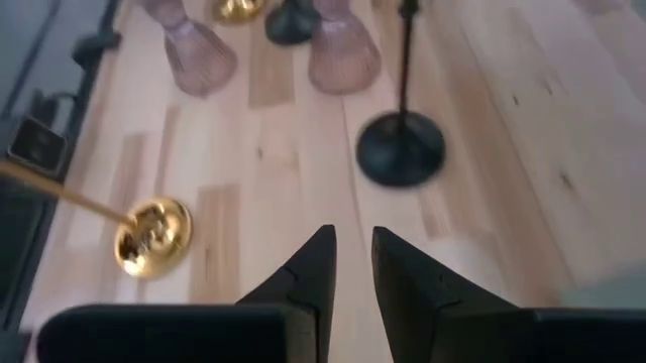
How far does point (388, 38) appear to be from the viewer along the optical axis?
0.317 metres

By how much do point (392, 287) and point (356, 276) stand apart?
149 millimetres

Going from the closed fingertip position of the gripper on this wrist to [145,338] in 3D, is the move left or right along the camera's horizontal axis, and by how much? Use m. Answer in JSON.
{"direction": "left", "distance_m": 0.030}

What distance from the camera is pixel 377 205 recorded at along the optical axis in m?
0.244

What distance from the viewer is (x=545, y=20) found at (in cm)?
29.2

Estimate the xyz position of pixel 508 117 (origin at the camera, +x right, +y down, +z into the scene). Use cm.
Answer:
(14.6, -5.1, 25.7)

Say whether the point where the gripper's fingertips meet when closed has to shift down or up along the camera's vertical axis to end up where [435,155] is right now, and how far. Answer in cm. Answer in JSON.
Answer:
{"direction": "up", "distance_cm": 3.9}

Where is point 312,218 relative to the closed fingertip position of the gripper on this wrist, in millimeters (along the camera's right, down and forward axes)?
(-19, 8, 140)

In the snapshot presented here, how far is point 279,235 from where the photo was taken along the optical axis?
24.7cm

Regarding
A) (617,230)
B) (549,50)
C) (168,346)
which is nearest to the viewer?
(168,346)

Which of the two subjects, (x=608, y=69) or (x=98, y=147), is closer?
(x=608, y=69)

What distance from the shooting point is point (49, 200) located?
0.302 m

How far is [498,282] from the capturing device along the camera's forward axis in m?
0.207

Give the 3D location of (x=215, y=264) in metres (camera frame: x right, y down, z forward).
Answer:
(-0.081, 0.062, 0.246)

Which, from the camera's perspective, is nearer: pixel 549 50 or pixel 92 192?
pixel 549 50

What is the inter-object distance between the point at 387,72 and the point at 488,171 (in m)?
0.127

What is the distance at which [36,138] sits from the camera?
291mm

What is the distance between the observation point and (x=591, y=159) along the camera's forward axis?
0.230 meters

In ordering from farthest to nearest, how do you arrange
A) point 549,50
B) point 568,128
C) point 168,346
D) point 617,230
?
point 549,50 → point 568,128 → point 617,230 → point 168,346

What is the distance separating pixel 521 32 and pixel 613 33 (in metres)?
0.068

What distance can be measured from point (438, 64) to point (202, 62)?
22.1 centimetres

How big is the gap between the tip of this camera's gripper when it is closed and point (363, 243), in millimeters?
128

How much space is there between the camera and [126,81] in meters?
0.359

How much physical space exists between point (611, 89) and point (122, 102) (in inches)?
17.51

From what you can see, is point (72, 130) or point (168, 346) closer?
point (168, 346)

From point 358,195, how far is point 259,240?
83 millimetres

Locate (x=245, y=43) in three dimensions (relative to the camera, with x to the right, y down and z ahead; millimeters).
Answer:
(-83, -149, 351)
